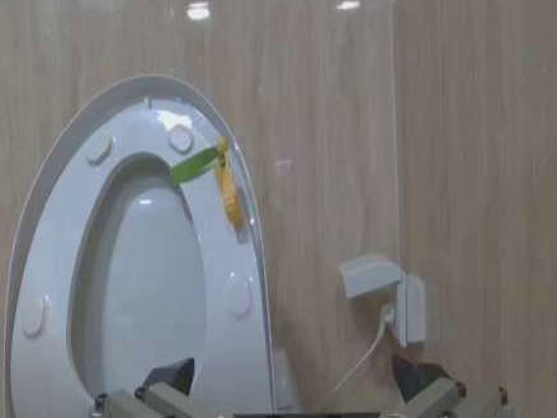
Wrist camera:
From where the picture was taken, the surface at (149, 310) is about 24.8in away.
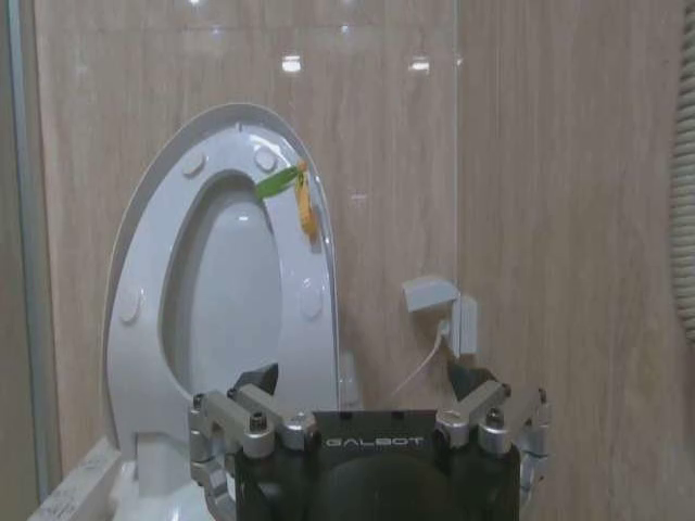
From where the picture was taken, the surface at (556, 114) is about 17.9in away.
